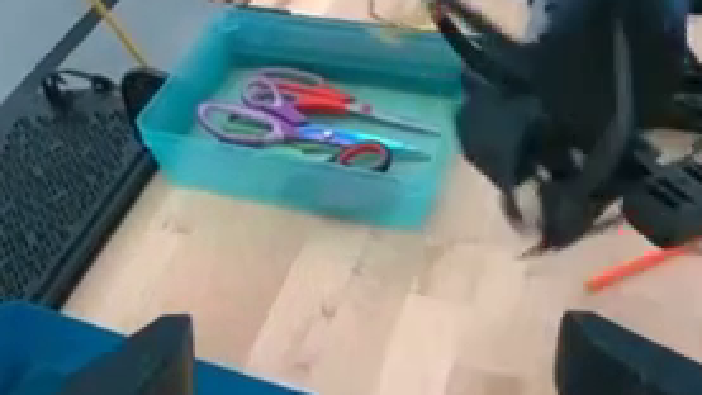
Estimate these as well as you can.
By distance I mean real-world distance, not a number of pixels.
range the spot at (287, 54) to the spot at (396, 201): 9.1 inches
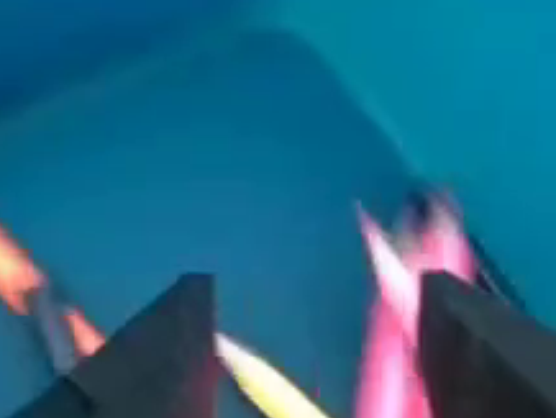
range the spot at (26, 260) to the spot at (157, 403): 4.0 inches
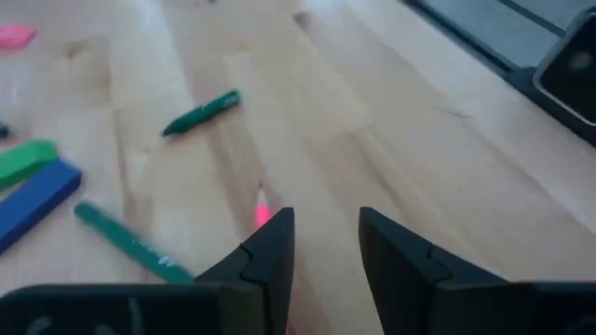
range the spot at (308, 126) to the spot at (155, 66): 4.8 inches
